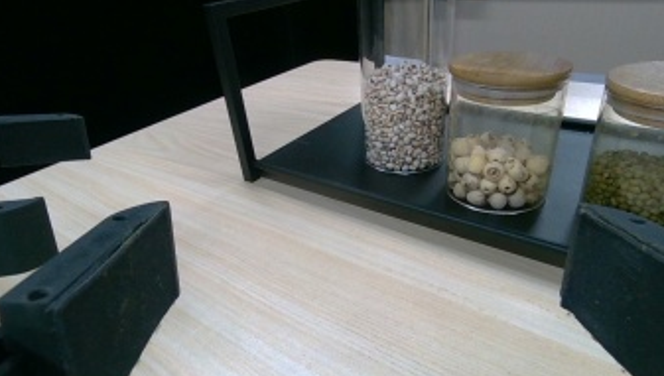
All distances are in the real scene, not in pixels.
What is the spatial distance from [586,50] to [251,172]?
5.829 feet

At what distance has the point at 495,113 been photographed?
10.36 inches

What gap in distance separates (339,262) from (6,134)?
0.201 meters

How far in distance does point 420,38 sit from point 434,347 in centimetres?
20.5

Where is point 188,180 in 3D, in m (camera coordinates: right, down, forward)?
(-0.139, -0.008, 0.414)

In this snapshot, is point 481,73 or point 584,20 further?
point 584,20

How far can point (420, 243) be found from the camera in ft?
0.981

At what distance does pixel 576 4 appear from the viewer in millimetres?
1657

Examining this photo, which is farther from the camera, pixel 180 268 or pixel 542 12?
pixel 542 12

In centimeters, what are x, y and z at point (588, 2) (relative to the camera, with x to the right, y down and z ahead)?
(97.5, -70.6, 163.0)

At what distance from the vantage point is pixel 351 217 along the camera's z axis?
0.335 metres

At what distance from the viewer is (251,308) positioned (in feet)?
0.841

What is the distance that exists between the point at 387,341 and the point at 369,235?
97mm

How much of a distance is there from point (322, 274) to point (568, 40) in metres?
1.850

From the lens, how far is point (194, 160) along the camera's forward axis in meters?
0.452

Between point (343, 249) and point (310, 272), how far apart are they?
32 mm

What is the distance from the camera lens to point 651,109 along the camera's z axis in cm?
21.2

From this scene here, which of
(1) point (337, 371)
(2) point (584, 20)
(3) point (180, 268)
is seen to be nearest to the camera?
(1) point (337, 371)

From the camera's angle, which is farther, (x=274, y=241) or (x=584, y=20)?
(x=584, y=20)

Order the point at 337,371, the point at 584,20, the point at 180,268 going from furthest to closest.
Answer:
the point at 584,20 → the point at 180,268 → the point at 337,371

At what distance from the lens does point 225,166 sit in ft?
1.422

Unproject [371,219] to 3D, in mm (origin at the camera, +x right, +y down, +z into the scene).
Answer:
(30, 24, 329)

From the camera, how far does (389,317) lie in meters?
0.241
